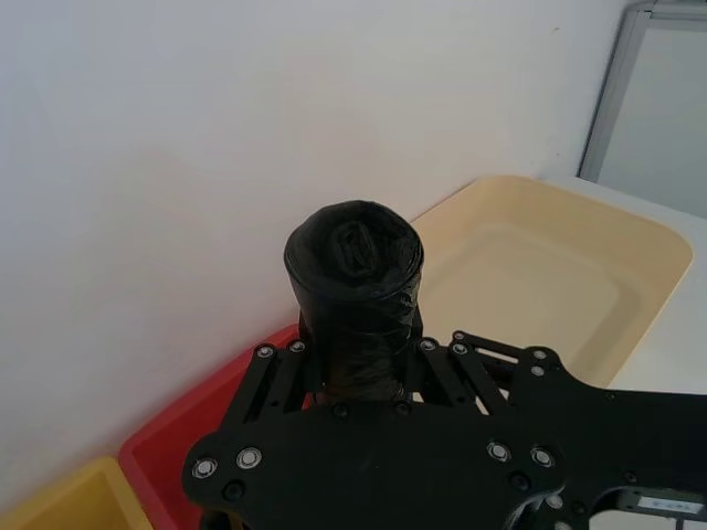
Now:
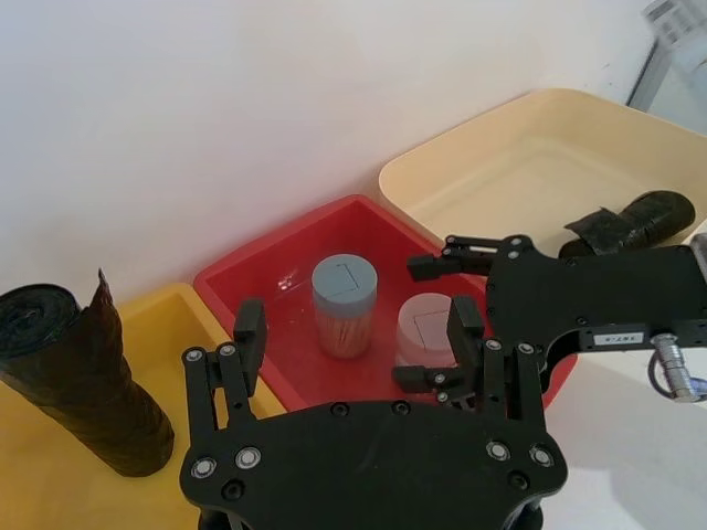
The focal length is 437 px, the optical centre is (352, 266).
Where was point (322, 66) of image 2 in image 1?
[238, 214]
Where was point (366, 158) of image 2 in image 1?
hidden
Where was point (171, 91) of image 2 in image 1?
[67, 277]
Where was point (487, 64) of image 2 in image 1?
[423, 169]
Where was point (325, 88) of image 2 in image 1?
[246, 233]
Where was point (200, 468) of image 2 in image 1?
on the gripper
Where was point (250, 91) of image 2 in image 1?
[160, 255]
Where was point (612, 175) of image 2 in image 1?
[566, 256]
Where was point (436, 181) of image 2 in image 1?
hidden
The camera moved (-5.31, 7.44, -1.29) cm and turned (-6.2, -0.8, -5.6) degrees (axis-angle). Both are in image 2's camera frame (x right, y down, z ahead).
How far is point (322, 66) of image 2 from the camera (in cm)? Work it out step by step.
Same point in image 1: (238, 214)
Lens distortion: small
Without the rotation = (238, 214) rotated by (6.2, 0.8, 5.6) degrees = (250, 155)
Disparity in y = 155 - 66 = 89 px
Pixels from centre = 155 - 266 = -111 px
Depth = (focal length * move down - pixels from centre * move ahead) / disparity = (437 * 7.44 - (-111) * (-1.29)) / 89 = (3251.28 - 143.19) / 89 = 3108.09 / 89 = 34.9 cm
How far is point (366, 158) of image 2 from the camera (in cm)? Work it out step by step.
Same point in image 1: hidden, so can't triangulate
Estimated depth ~ 44.0 cm
